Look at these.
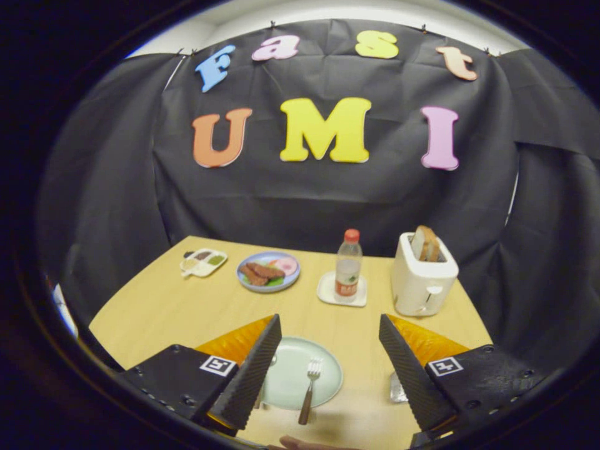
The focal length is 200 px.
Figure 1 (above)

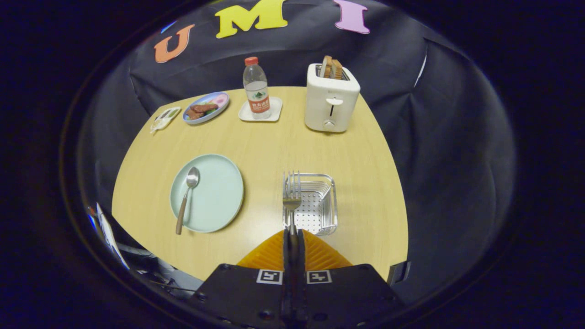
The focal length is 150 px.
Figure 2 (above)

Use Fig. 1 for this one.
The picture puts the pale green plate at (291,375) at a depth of 278 millimeters.
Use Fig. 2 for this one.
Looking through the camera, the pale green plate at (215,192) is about 300 millimeters away.
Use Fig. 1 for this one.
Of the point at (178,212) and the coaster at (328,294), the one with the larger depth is the point at (178,212).
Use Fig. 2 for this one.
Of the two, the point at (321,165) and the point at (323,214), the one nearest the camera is the point at (323,214).
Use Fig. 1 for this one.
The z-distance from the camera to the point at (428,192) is 651 millimeters.
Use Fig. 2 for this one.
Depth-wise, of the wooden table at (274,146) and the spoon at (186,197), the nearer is the spoon.
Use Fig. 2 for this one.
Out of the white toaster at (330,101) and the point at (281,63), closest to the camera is the white toaster at (330,101).
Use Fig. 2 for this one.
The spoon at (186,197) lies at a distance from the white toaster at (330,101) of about 419 millimeters.
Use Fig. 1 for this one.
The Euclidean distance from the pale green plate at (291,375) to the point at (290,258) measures 437 millimeters.
